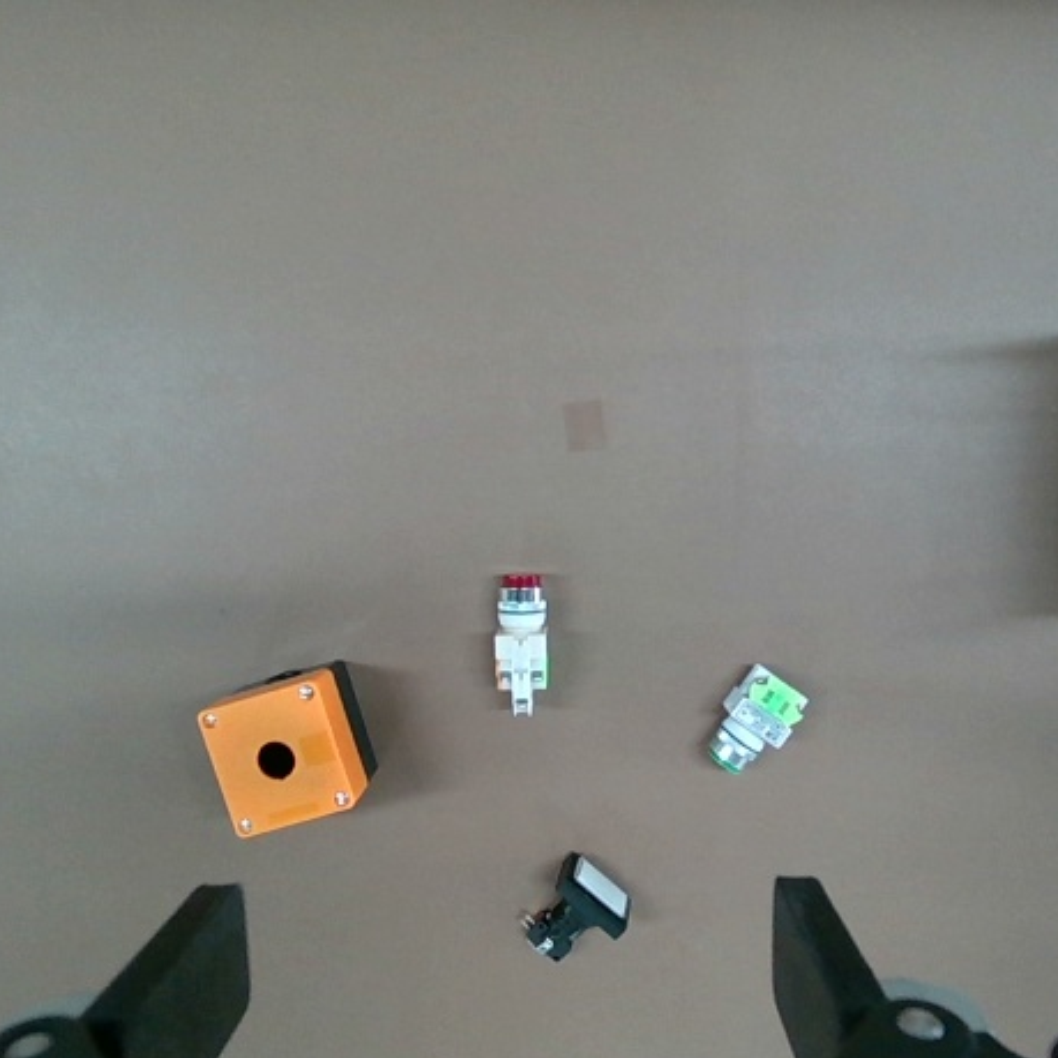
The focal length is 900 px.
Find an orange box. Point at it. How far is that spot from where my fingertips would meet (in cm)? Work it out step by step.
Where the fingertips would meet: pixel (515, 901), depth ≈ 16.4 cm
Orange box: pixel (291, 750), depth ≈ 50.2 cm
Ahead = object depth - fingertip depth = 50.2 - 16.4 = 33.8 cm
Right of the fingertips ≈ -14.7 cm
Down from the fingertips ≈ 4.3 cm
Distance = √(ahead² + right² + down²) = √(33.8² + (-14.7)² + 4.3²) = 37.1 cm
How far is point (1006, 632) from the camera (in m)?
0.560
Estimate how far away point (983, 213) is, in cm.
53.6
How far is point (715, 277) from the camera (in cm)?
53.9
